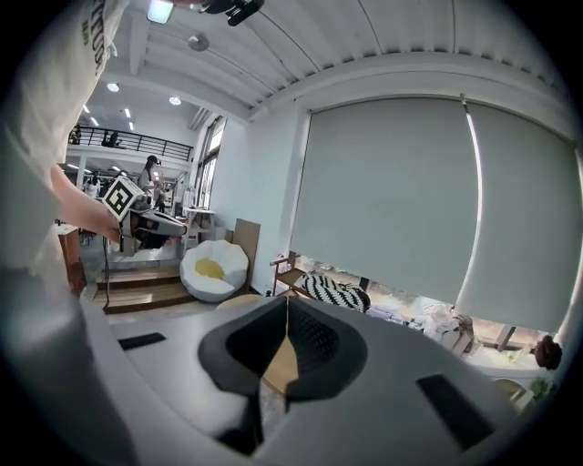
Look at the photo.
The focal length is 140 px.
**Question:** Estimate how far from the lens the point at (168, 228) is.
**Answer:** It's roughly 236 millimeters from the lens.

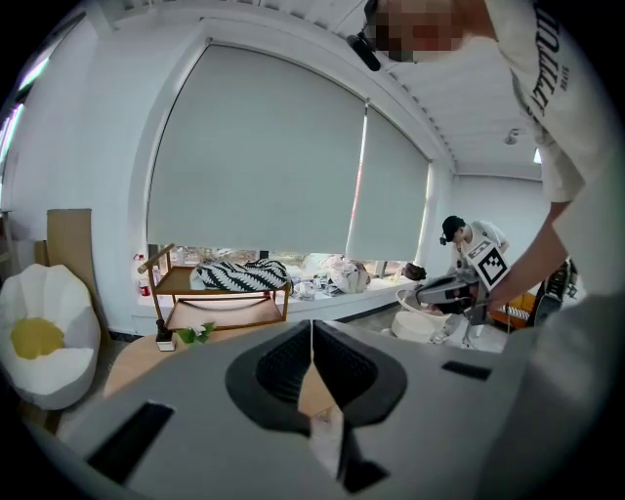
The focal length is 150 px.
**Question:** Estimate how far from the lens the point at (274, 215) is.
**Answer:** It's roughly 1099 millimeters from the lens.

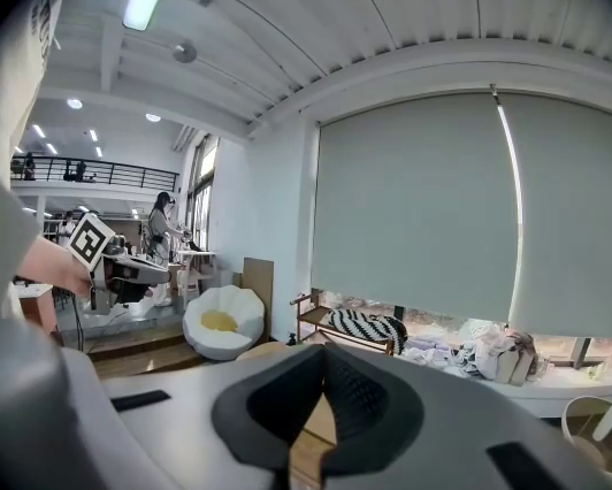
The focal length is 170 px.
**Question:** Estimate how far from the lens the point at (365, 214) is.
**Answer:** It's roughly 1413 millimeters from the lens.

